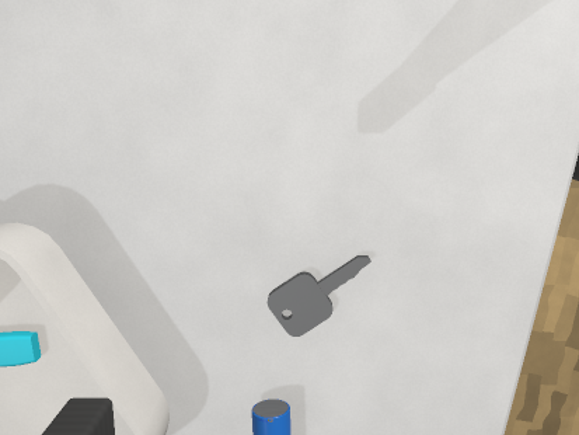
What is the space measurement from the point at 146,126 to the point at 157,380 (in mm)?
95

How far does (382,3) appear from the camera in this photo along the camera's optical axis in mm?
206

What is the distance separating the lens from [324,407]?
237mm

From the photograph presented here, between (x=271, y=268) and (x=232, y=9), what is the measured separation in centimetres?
9.2

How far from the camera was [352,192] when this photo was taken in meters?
0.219

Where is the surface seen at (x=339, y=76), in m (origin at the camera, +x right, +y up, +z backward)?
(0.018, 0.049, -0.211)

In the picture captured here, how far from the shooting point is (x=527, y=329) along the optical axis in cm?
22.8

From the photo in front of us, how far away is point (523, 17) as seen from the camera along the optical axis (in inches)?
8.06

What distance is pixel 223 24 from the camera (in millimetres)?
209

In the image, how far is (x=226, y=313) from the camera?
0.230 metres

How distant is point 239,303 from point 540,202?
4.62 inches

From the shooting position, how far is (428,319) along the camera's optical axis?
0.228 metres

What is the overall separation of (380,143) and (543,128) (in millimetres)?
59

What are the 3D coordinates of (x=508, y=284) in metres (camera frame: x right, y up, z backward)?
(0.082, -0.025, -0.224)
